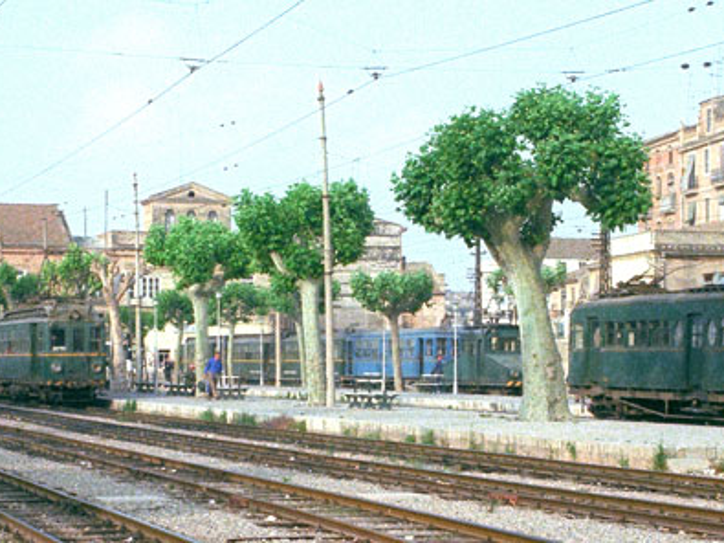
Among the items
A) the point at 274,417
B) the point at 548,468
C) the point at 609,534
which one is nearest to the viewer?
the point at 609,534

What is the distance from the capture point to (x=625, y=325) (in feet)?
111

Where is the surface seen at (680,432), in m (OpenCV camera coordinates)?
(5.21, 2.63, 27.69)

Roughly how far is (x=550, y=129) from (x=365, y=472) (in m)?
11.0

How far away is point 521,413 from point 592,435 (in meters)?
5.86

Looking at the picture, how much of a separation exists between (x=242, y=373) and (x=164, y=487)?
2328 inches

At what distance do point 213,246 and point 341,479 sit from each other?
3725cm

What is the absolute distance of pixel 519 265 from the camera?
102 feet

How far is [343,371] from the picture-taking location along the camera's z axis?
68.9 meters

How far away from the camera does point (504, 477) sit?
790 inches

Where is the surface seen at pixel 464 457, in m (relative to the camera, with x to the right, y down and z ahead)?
(1.41, 2.57, 23.06)

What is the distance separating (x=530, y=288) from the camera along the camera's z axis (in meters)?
31.3

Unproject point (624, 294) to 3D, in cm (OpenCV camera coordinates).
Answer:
(541, 47, 3489)

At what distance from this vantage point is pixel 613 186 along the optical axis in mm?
29888

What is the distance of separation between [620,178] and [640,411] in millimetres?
6234

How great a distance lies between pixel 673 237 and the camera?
6803cm

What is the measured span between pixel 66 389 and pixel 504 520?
106 ft

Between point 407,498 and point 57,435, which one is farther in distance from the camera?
point 57,435

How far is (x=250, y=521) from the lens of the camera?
15076mm

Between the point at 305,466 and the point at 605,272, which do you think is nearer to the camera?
the point at 305,466

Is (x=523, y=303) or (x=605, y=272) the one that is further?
(x=605, y=272)

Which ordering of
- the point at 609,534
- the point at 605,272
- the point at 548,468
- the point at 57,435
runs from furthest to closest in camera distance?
the point at 605,272, the point at 57,435, the point at 548,468, the point at 609,534

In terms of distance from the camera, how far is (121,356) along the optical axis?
64.1 metres
